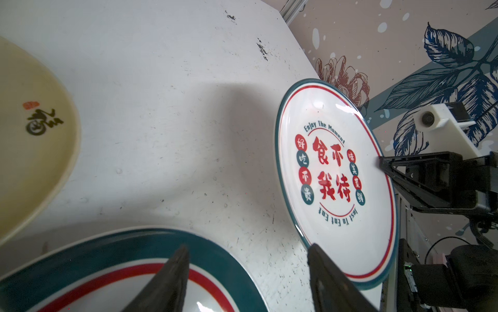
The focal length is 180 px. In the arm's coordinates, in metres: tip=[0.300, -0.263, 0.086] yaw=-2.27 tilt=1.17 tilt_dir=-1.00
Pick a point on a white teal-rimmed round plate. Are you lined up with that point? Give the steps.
White teal-rimmed round plate: at (338, 192)
Where the gripper would land if it went straight down: (202, 262)
Error right in the image: about 0.121 m
Error up in the image: about 0.061 m
Image right, in the arm's axes = (cos(yaw), sin(yaw)) = (cos(-2.27), sin(-2.27)) = (-0.644, -0.765)
Image up, in the arm's axes = (-sin(yaw), cos(yaw)) = (0.765, -0.644)
Move = error right * image right + error up * image up = 0.121 * (-0.644, -0.765) + 0.061 * (0.765, -0.644) = (-0.031, -0.132) m
New position = tip + move = (0.300, -0.263) + (-0.031, -0.132) = (0.269, -0.395) m
Length of the move = sqrt((-0.031)^2 + (-0.132)^2) = 0.136 m
Lined up (within 0.02 m)? 0.136 >= 0.02, so no
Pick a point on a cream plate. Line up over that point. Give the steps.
Cream plate: at (52, 139)
Where the gripper would land if it went straight down: (202, 262)
Error right in the image: about -0.113 m
Error up in the image: about 0.063 m
Image right, in the arm's axes = (cos(yaw), sin(yaw)) = (cos(-2.27), sin(-2.27)) = (-0.644, -0.765)
Image up, in the arm's axes = (-sin(yaw), cos(yaw)) = (0.765, -0.644)
Move = error right * image right + error up * image up = -0.113 * (-0.644, -0.765) + 0.063 * (0.765, -0.644) = (0.121, 0.046) m
New position = tip + move = (0.300, -0.263) + (0.121, 0.046) = (0.421, -0.217) m
Length of the move = sqrt(0.121^2 + 0.046^2) = 0.129 m
Already lined up (within 0.02 m)? 0.129 >= 0.02, so no
